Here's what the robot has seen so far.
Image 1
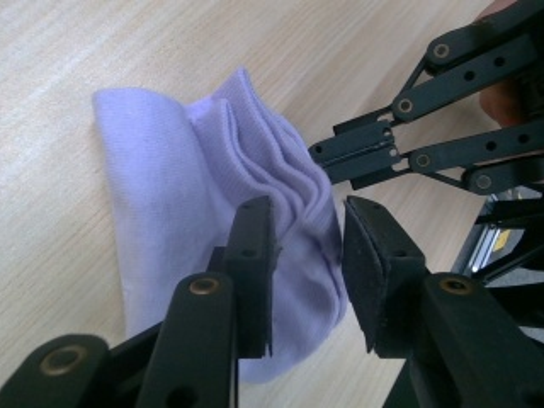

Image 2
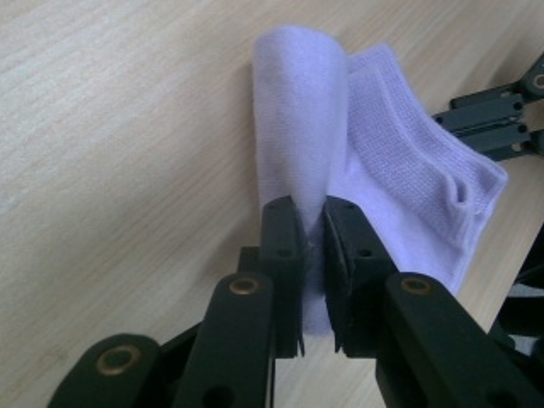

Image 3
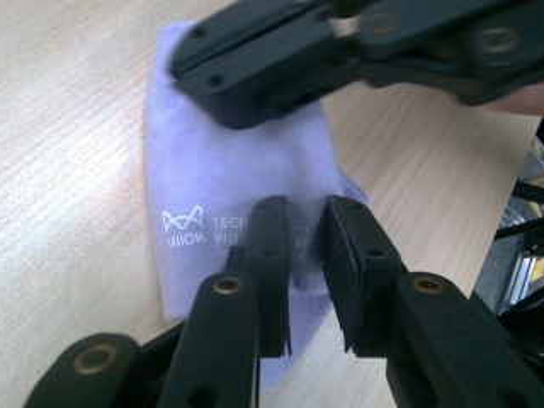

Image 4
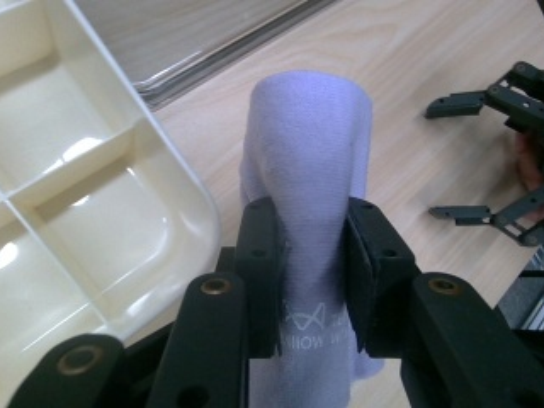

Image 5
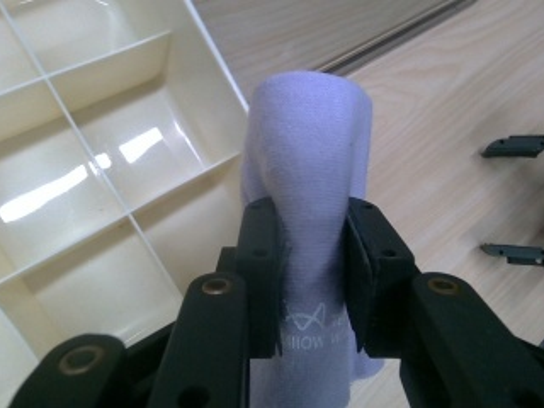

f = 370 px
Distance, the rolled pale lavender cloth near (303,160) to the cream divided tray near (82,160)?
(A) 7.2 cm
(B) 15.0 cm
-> B
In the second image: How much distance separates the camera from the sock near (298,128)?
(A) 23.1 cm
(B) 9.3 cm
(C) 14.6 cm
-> B
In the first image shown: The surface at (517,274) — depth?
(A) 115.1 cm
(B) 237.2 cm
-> A
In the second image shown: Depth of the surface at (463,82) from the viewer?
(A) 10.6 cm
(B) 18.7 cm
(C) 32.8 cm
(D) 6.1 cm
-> B
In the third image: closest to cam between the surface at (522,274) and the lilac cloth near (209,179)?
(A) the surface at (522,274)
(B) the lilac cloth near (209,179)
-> B
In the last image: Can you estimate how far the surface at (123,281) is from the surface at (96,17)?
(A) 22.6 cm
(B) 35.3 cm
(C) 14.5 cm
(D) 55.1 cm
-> C
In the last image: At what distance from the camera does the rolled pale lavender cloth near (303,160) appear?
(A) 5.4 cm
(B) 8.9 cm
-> B
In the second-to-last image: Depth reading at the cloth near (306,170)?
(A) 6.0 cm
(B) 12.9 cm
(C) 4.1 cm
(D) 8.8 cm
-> D
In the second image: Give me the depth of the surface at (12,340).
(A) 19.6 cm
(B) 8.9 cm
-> B
